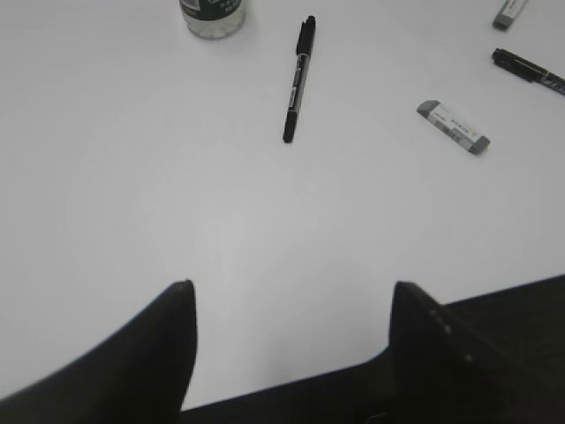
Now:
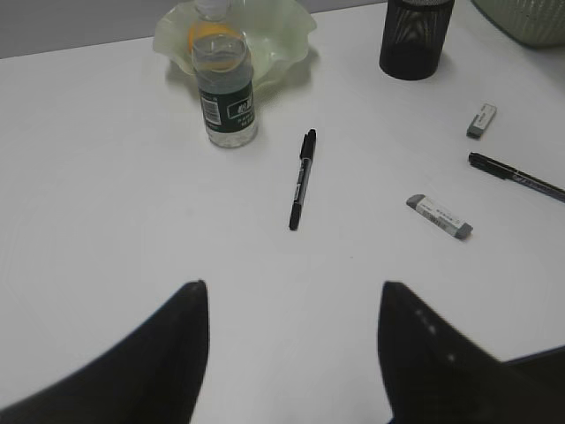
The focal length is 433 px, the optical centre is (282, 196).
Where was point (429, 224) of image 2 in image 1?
[441, 136]
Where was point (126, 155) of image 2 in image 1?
[89, 48]
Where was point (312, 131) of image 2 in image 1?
[311, 18]
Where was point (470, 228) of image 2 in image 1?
[488, 142]
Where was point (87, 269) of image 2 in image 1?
[57, 188]
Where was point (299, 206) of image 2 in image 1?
[295, 114]
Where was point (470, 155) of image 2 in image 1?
[496, 51]
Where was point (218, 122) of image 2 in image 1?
[196, 7]
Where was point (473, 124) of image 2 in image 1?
[502, 12]
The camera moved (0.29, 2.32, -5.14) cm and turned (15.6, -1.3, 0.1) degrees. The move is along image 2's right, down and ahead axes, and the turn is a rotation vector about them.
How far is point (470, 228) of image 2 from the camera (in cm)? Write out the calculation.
In image 1: (488, 142)
Lens distortion: small
Corrected for the turn = (488, 142) rotated by (-15.6, 1.3, -0.1) degrees = (501, 260)
Parallax in y = 260 − 228 = 32 px
Pixels from centre = 260 − 196 = 64 px
Depth = (focal length × move down − pixels from centre × move ahead) / parallax = (433 × 2.32 − 64 × (-5.14)) / 32 = (1004.56 − (-328.96)) / 32 = 1333.52 / 32 = 41.7 cm
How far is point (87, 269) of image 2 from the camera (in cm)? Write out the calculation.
In image 1: (57, 188)
Lens distortion: small
Corrected for the turn = (57, 188) rotated by (-15.6, 1.3, -0.1) degrees = (62, 308)
Parallax in y = 308 − 269 = 39 px
Pixels from centre = 308 − 196 = 112 px
Depth = (focal length × move down − pixels from centre × move ahead) / parallax = (433 × 2.32 − 112 × (-5.14)) / 39 = (1004.56 − (-575.68)) / 39 = 1580.24 / 39 = 40.5 cm
